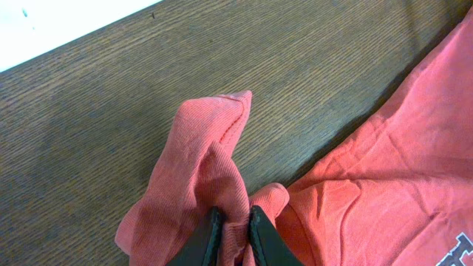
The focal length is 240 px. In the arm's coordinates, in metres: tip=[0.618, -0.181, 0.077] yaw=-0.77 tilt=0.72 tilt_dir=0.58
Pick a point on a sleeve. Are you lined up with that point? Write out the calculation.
Sleeve: at (199, 177)
Spot straight below the gripper: (234, 218)
Error right in the image ≈ -0.015 m
Error up in the image ≈ 0.016 m
Image right, in the arm's axes = (cos(yaw), sin(yaw)) = (cos(-0.77), sin(-0.77)) = (0.718, -0.696)
Image up, in the arm's axes = (-sin(yaw), cos(yaw)) = (0.696, 0.718)
Move = error right * image right + error up * image up = -0.015 * (0.718, -0.696) + 0.016 * (0.696, 0.718) = (0.000, 0.022) m
Target = tip + move = (0.618, -0.181) + (0.000, 0.022) = (0.618, -0.159) m
Distance to move = sqrt(0.000^2 + 0.022^2) = 0.022 m
Lined up (within 0.02 m)? 0.022 >= 0.02, so no
